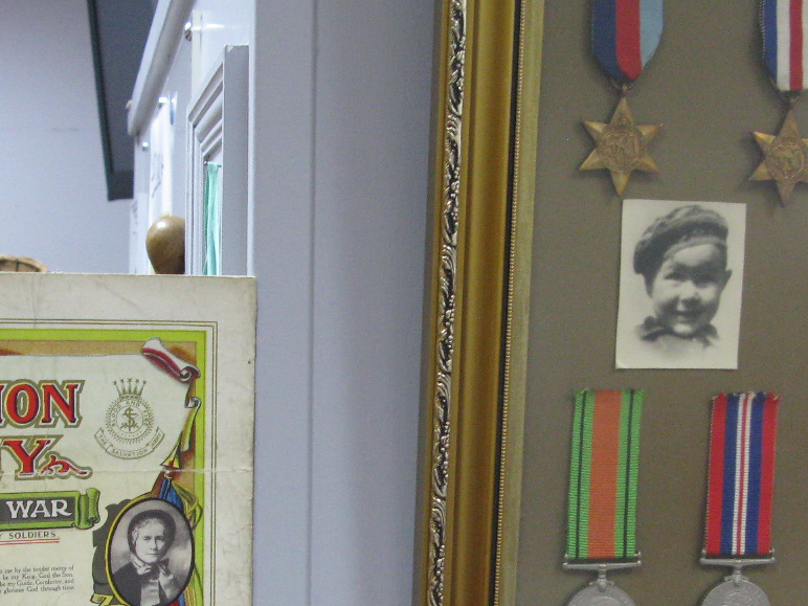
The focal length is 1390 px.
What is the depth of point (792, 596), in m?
0.685
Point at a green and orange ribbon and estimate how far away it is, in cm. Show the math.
Pixel: (603, 478)
Edge pixels: (599, 564), (610, 391)
Size in pixels = √((610 - 599)² + (564 - 391)²) = 173 px
Physical size ≈ 8.1 cm
Depth = focal length × physical size / size in pixels = 1390 × 8.1 / 173 = 65.1 cm
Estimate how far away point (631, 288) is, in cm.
64.3
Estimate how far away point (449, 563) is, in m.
0.636
